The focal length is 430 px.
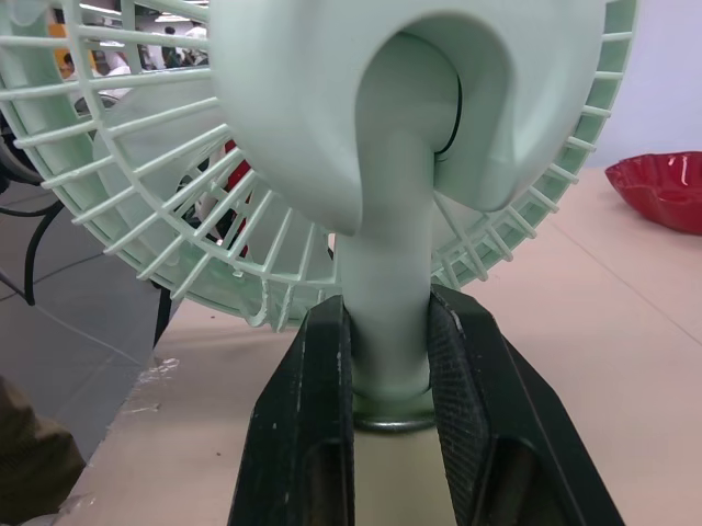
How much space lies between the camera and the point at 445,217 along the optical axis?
101 mm

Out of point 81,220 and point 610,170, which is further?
point 610,170

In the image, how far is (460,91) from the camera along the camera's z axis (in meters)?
0.066

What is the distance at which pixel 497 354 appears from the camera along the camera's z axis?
0.067 meters

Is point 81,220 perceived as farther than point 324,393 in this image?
Yes

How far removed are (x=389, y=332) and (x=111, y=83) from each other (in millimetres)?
72

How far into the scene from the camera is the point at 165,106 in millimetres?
89

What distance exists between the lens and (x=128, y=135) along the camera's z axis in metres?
0.087

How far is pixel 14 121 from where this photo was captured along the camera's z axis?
3.34 inches

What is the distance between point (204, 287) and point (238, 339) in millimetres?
238

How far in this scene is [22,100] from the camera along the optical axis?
84mm

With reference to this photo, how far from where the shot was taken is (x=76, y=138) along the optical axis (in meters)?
0.089

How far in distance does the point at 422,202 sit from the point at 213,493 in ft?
0.658

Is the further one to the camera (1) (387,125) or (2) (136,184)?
(2) (136,184)

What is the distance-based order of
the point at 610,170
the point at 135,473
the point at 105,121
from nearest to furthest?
1. the point at 105,121
2. the point at 135,473
3. the point at 610,170

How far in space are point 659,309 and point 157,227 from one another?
357 millimetres

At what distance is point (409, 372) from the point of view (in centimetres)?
9.2

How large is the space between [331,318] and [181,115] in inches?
2.03

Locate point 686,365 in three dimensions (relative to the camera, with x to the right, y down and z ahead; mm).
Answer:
(208, 64, 267)

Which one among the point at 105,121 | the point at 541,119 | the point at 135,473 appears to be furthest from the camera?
the point at 135,473

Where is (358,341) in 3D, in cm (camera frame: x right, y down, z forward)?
(0.1, 1.6, 8.8)

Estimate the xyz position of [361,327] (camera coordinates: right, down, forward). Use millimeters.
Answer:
(1, 13, 86)

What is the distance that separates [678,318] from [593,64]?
328 millimetres
